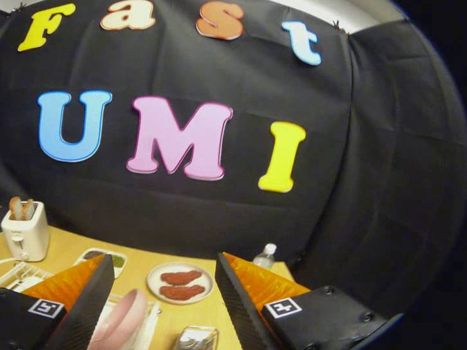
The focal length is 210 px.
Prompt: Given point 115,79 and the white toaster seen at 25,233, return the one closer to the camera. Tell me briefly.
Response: The white toaster seen at 25,233 sits closer.

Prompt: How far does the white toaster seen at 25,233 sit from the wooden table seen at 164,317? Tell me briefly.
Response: approx 0.461 m

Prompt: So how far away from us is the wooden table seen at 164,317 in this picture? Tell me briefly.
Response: About 0.385 m from the camera.

